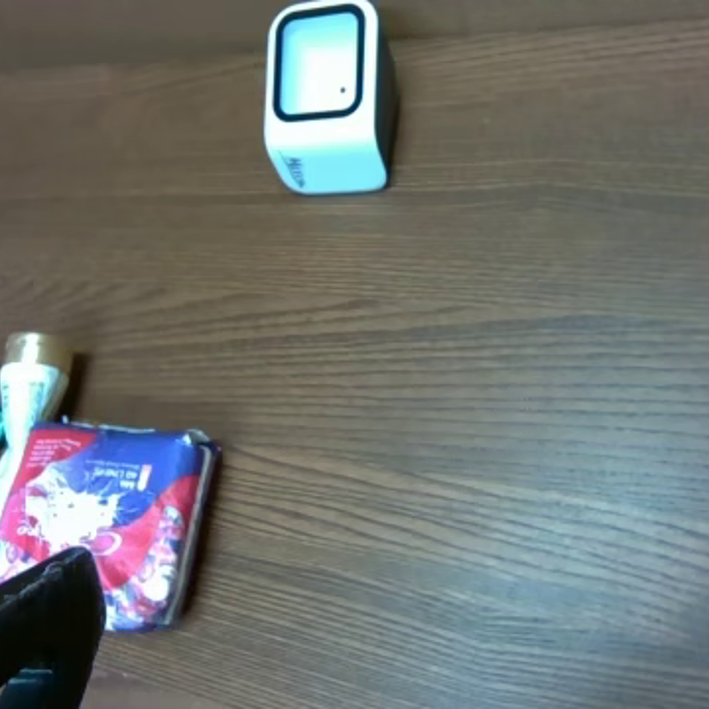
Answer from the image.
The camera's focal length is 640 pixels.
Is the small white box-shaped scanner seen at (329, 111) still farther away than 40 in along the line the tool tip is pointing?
No.
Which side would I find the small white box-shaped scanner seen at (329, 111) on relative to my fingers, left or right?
Left.
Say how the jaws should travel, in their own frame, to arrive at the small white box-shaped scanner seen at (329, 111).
Left by 2.3 in; up by 1.5 in; forward by 16.7 in.
